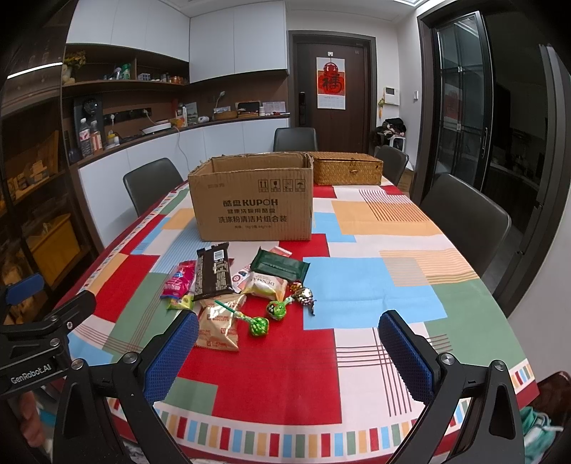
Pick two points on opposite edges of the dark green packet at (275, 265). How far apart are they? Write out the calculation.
True span ≈ 8.7 cm
Edges: (254, 258), (305, 275)
Span in the image = √((305 − 254)² + (275 − 258)²) = 54 px
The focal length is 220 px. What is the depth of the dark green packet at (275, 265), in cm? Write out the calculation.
Distance from the camera = focal length × true span ÷ span in the image = 220 × 8.7 ÷ 54 = 35.4 cm
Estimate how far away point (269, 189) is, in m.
0.38
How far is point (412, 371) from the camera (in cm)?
6.7
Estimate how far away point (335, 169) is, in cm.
69.8
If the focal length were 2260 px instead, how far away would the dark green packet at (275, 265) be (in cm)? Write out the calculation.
Distance from the camera = focal length × true span ÷ span in the image = 2260 × 8.7 ÷ 54 = 364.1 cm
